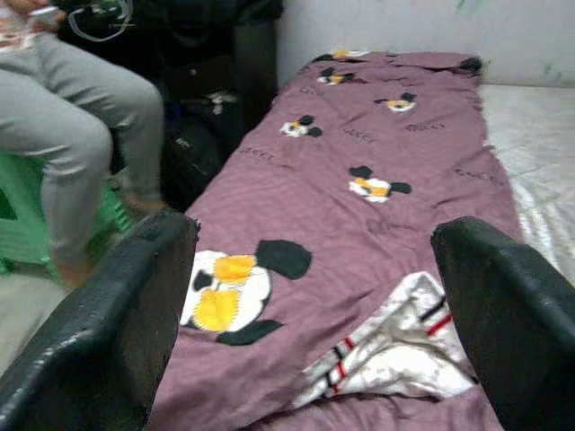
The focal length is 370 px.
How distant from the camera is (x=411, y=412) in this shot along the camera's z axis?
1.288 feet

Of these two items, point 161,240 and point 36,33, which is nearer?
point 161,240

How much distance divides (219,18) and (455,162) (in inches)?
30.71

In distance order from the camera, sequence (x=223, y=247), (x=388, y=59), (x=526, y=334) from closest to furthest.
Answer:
1. (x=526, y=334)
2. (x=223, y=247)
3. (x=388, y=59)

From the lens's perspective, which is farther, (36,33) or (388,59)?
(388,59)

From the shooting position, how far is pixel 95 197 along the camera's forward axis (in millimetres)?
896

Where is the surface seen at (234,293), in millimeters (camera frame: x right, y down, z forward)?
(-77, 118, 539)

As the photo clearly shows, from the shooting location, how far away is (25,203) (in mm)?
964

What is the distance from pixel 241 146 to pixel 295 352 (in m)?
0.665

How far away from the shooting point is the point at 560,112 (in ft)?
3.592

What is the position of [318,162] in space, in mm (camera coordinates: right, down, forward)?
(73, -115, 851)

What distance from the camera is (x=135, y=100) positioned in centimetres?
94.5

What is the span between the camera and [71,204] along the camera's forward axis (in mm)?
862

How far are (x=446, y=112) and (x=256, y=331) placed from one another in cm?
85.0

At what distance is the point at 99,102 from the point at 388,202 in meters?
0.749

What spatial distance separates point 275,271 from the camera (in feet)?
1.875

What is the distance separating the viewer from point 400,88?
1.182 meters

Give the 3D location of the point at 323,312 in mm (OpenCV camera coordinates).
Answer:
(43, 115, 425)

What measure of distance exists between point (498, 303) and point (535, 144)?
1061mm

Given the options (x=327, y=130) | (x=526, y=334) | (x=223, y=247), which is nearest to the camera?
(x=526, y=334)

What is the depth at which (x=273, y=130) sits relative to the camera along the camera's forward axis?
1.016 meters

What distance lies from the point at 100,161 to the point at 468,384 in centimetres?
81.5

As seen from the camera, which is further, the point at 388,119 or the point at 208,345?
the point at 388,119
